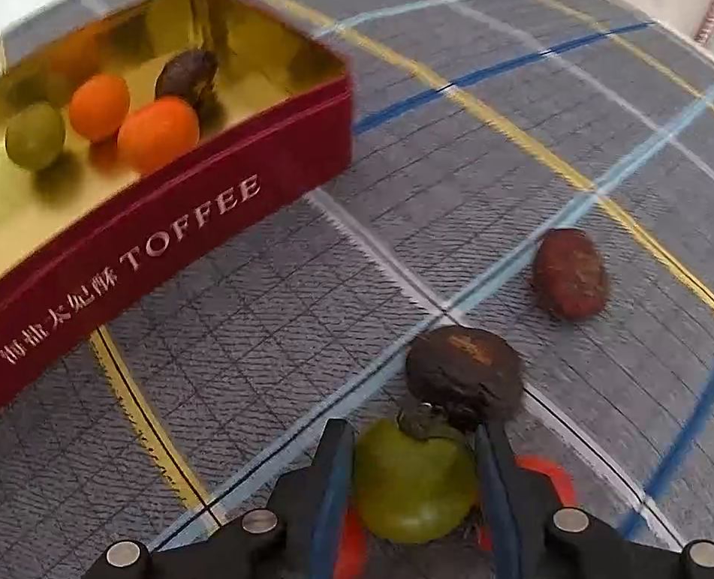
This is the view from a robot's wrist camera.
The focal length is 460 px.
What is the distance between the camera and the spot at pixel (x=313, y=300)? 6.8 inches or so.
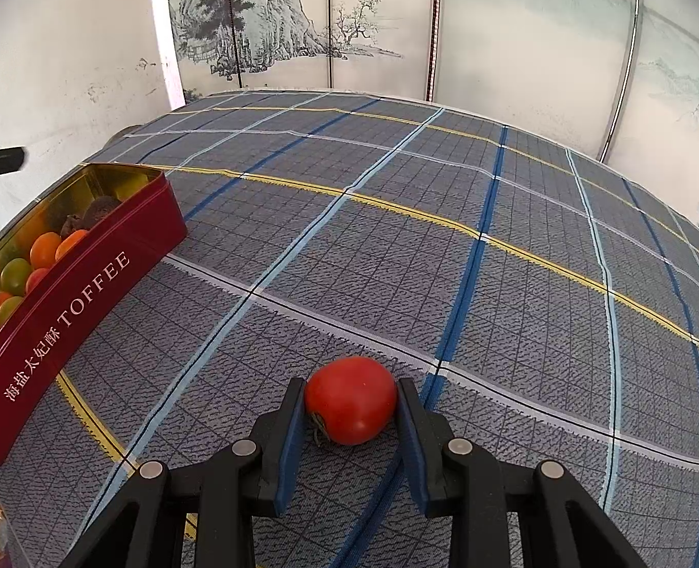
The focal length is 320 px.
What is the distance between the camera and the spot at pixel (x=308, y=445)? 4.3 inches or so.
